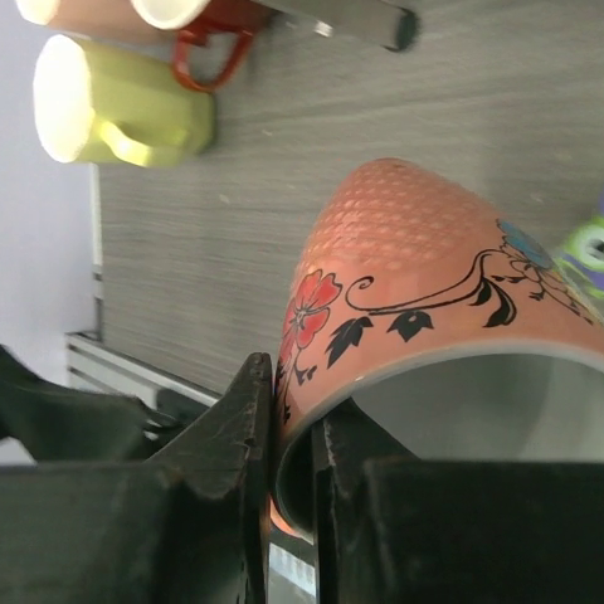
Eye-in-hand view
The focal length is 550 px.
Input: Keeping the salmon mug at (446,332) where it is, which way must the yellow mug at (116,113) be moved to reach it, right or left?
Output: right
Input: Is the width of the yellow mug at (116,113) over 100 millimetres? Answer yes or no.
Output: no
Input: To get to the salmon mug at (446,332), which way along the depth axis does the yellow mug at (116,113) move, closer to the camera or farther from it?
Output: closer
Input: Starting from the yellow mug at (116,113), which way in the image do you go to reach the salmon mug at (446,332): up or down?
Output: down
